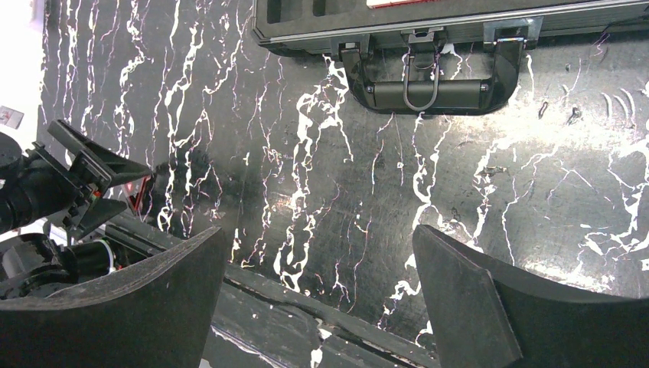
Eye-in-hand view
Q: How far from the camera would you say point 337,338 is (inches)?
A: 14.0 inches
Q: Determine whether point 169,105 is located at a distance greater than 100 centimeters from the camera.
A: no
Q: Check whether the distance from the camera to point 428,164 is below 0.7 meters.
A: yes
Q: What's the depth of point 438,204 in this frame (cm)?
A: 30.1 centimeters
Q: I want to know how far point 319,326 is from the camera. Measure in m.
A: 0.366 meters
